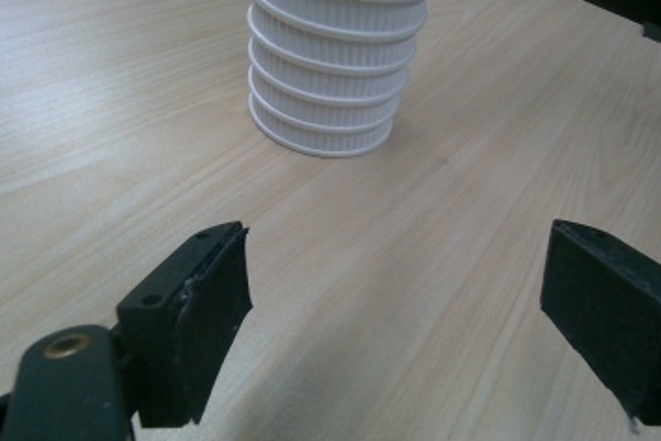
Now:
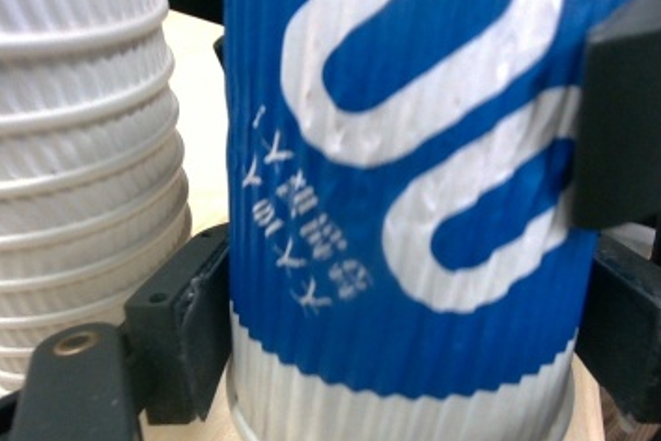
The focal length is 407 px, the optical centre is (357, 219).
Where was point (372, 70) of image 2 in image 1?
out of view
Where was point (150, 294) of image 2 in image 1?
on the gripper
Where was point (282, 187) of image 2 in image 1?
out of view
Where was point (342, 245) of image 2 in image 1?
out of view
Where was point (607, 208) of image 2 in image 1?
moved
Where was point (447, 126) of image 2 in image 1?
out of view
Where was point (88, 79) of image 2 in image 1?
out of view
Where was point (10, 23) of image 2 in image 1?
out of view
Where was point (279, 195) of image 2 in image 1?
out of view
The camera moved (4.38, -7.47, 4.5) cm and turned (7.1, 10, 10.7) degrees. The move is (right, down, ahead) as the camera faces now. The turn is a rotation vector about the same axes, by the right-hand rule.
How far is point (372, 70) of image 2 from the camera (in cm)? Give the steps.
Match in image 1: out of view, so can't triangulate
Depth ≈ 4.4 cm
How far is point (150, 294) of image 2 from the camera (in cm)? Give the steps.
Match in image 1: it moves with the camera, so can't triangulate
Depth ≈ 6.7 cm
